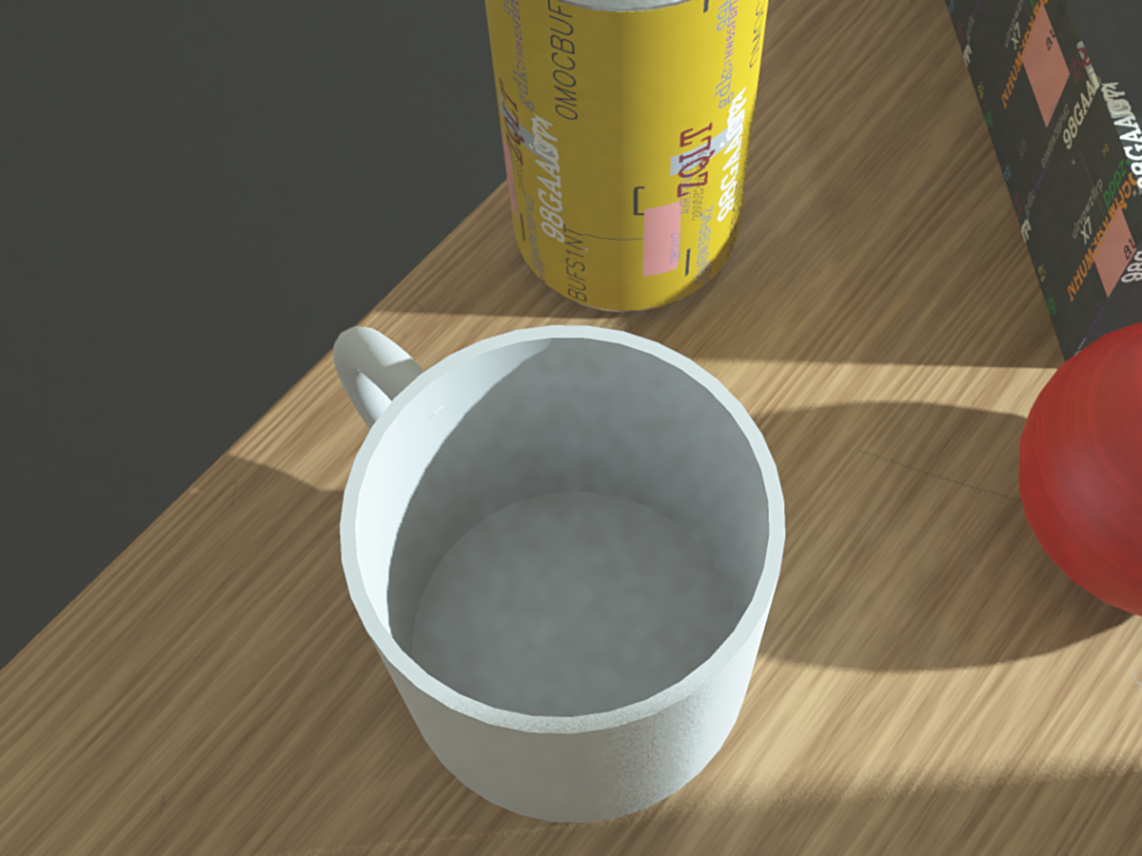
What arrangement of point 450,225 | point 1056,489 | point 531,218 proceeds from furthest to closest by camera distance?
point 450,225, point 531,218, point 1056,489

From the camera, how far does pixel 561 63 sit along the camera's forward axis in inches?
11.25

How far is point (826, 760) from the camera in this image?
1.022 feet

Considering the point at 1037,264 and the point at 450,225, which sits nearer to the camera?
the point at 1037,264

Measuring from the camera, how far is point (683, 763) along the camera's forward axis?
0.942ft

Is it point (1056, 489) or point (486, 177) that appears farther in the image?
point (486, 177)

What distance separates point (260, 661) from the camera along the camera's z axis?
0.328 m

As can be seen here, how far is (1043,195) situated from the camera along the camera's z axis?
36.1 cm

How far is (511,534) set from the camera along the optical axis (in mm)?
338

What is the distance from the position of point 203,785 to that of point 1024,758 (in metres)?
0.196

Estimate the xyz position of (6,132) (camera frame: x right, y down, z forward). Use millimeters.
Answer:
(-566, -296, 1310)

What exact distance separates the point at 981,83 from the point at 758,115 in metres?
0.068

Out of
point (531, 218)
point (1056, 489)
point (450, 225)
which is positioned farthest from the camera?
point (450, 225)

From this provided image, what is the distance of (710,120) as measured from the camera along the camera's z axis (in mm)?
306

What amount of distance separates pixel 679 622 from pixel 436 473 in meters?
0.073

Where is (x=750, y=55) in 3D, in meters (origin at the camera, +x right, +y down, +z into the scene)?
(0.041, -0.086, 0.301)

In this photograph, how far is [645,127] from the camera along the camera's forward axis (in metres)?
0.300

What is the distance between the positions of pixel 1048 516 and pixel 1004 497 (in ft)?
0.135

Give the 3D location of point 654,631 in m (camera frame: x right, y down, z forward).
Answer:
(0.021, 0.050, 0.324)

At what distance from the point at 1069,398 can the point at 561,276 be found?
137mm

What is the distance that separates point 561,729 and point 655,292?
15.7cm

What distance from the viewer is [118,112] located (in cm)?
131.6

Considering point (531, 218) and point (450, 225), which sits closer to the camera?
point (531, 218)
